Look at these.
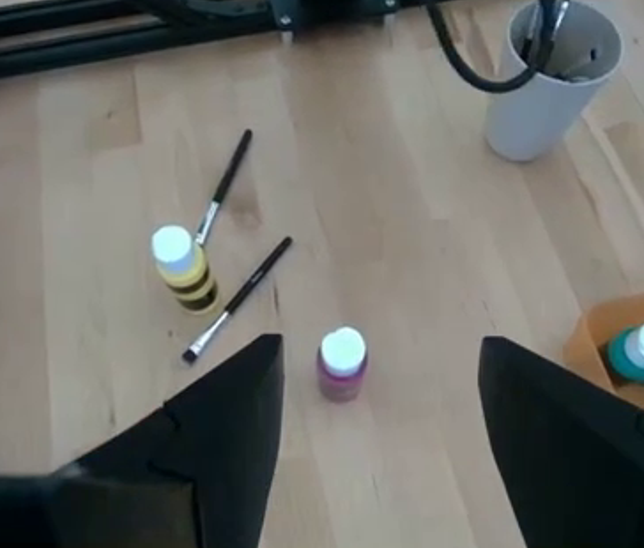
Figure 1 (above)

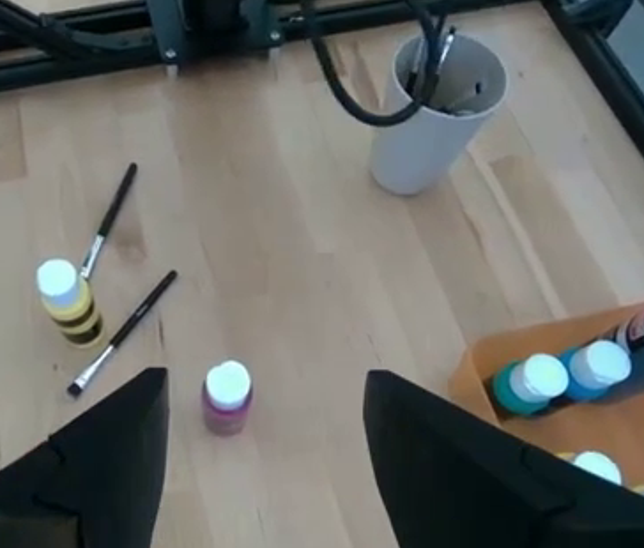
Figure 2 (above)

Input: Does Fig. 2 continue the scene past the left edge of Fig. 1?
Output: no
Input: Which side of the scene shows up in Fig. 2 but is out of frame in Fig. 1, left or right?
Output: right
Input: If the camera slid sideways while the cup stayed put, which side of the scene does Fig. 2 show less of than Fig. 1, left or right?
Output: left
